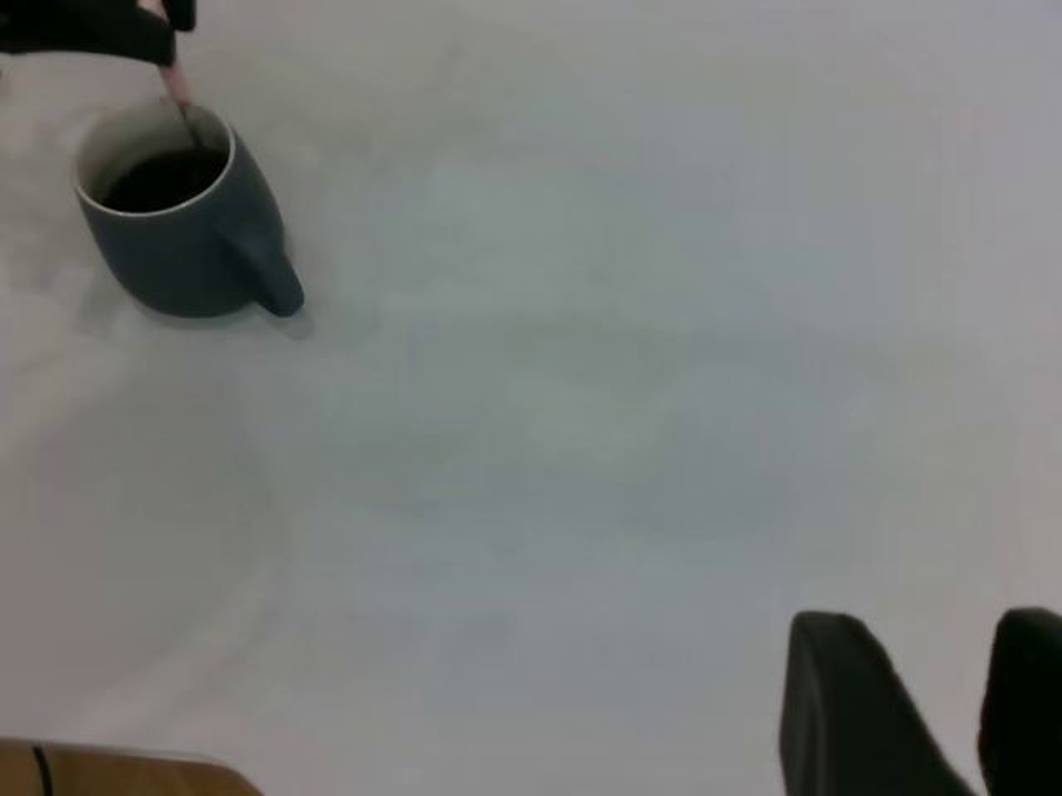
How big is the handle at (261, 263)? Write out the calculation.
Real span ≈ 5.5 cm
Opposite edges: (245, 228), (286, 315)
Apparent span = sqrt((286 - 245)^2 + (315 - 228)^2) = 96 px
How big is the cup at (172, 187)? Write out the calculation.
Real span ≈ 12.0 cm
Opposite edges: (144, 103), (215, 315)
Apparent span = sqrt((215 - 144)^2 + (315 - 103)^2) = 224 px
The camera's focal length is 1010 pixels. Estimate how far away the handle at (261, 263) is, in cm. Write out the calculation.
Distance = focal length * real span / apparent span = 1010 * 5.5 / 96 = 57.9 cm
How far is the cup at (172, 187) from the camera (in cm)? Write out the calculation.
Distance = focal length * real span / apparent span = 1010 * 12.0 / 224 = 54.1 cm
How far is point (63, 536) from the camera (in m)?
0.515
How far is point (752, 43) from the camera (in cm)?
70.5
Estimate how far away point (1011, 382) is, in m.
0.569
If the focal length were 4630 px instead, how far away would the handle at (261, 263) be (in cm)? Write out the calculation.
Distance = focal length * real span / apparent span = 4630 * 5.5 / 96 = 265.3 cm
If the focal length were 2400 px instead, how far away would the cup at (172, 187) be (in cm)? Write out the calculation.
Distance = focal length * real span / apparent span = 2400 * 12.0 / 224 = 128.6 cm
